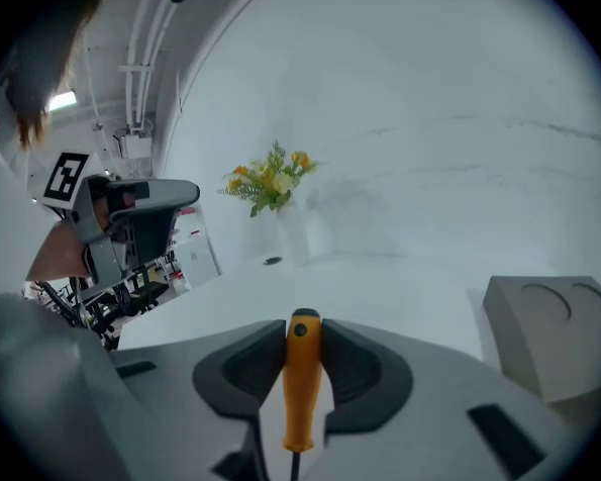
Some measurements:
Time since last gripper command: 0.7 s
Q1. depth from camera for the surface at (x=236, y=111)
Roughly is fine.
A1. 20 in

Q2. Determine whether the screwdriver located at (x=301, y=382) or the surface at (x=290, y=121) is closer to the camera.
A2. the screwdriver located at (x=301, y=382)

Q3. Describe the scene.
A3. A gripper holds an orange-handled tool over a white surface with a marble-look wall behind it. A white vase of yellow flowers stands near the wall, and a grey box-like object is on the right. On the left, another gripper device with a black-and-white square marker is visible, with a cluttered room beyond.

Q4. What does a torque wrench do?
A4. It tightens a bolt or nut to a chosen torque.

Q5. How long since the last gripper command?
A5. 0.7 s

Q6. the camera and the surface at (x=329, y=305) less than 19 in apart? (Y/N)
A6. Y

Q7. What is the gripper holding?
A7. It is holding a screwdriver with an orange handle and a black end.

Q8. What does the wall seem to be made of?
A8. It looks like white marble with faint grey veins, or a panel made to look like it.

